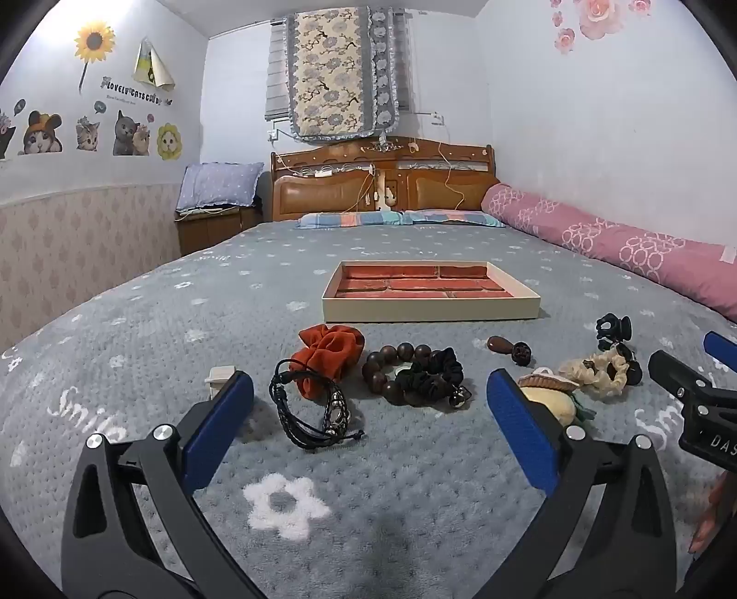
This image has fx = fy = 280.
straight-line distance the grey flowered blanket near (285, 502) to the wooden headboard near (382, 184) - 208.9 centimeters
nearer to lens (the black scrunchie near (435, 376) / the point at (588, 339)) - the black scrunchie near (435, 376)
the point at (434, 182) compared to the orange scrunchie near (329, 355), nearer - the orange scrunchie near (329, 355)
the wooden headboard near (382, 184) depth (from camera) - 199.8 centimeters
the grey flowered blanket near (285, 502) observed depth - 13.2 centimeters
